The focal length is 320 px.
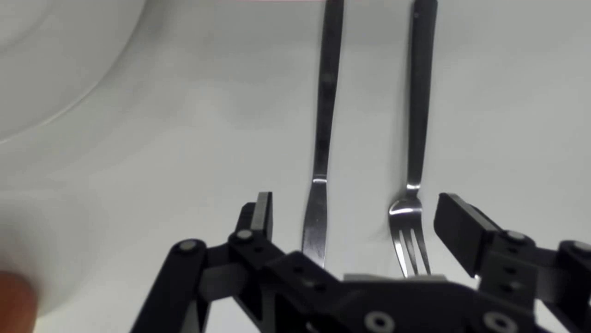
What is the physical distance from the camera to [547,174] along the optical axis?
9.08 inches

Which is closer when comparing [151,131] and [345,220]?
[151,131]

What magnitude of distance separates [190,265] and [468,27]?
211mm

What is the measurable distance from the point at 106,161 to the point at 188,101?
0.061m

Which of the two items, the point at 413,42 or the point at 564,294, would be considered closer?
the point at 564,294

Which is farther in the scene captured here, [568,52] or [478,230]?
[568,52]

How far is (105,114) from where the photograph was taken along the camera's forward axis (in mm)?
184

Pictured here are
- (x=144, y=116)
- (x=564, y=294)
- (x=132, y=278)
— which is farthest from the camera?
(x=132, y=278)

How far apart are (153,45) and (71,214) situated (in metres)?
0.114

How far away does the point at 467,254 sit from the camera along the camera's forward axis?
5.13 inches

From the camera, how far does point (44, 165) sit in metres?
0.186

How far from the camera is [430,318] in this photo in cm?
7.4

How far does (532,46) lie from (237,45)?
191 millimetres

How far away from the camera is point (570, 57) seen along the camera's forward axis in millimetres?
212

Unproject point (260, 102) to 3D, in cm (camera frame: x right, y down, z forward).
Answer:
(-1.9, -3.9, 19.4)

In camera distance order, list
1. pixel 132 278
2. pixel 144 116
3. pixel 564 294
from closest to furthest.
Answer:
pixel 564 294, pixel 144 116, pixel 132 278

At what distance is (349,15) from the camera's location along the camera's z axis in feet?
0.621

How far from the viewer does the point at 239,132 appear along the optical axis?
0.644ft

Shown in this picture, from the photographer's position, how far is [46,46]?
0.157m

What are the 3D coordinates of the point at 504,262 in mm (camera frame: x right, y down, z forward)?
(64, 29, 95)

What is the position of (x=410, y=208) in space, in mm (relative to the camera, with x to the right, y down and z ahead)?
(83, 29, 220)

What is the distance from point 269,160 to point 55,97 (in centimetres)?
11.7

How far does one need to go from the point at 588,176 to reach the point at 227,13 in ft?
0.918
